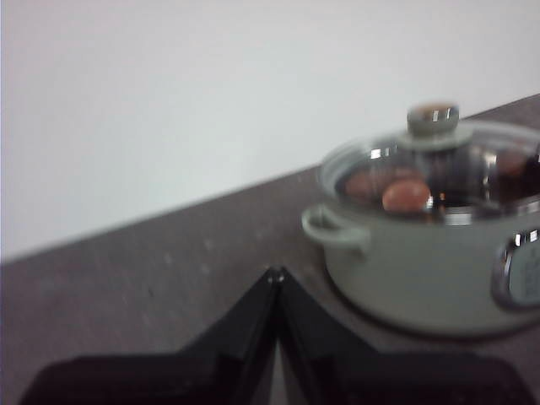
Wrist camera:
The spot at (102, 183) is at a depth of 72.8 centimeters.
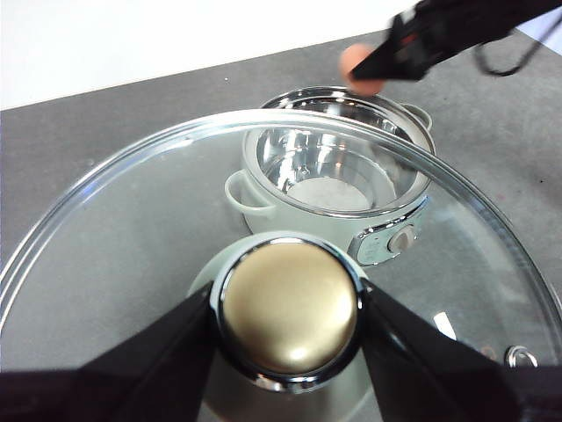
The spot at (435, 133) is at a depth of 72.6 centimeters.
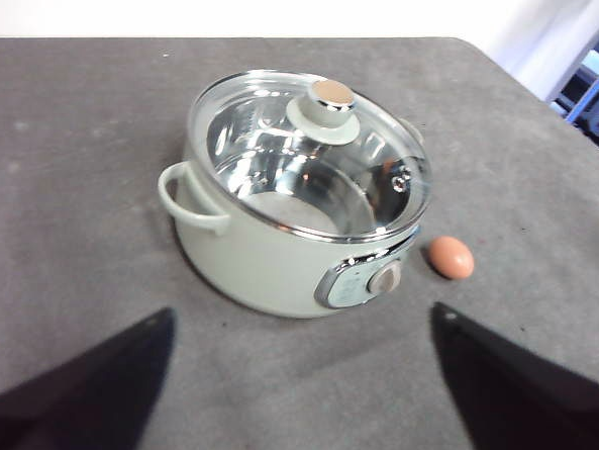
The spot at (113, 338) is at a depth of 10.9 centimeters.
